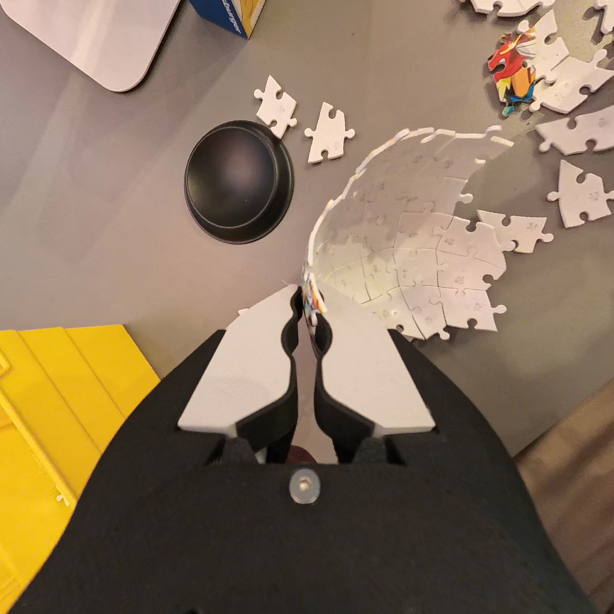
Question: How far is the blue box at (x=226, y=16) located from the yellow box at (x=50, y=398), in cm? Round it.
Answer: 27 cm

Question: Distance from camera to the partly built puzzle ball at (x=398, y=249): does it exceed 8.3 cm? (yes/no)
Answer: Yes

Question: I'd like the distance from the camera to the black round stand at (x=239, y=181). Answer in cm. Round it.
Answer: 19 cm

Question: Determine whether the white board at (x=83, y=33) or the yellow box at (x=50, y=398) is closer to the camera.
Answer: The yellow box

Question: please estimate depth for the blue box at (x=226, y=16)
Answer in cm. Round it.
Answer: 18 cm

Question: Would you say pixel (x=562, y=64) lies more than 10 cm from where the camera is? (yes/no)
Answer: Yes

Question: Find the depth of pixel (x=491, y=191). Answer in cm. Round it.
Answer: 17 cm

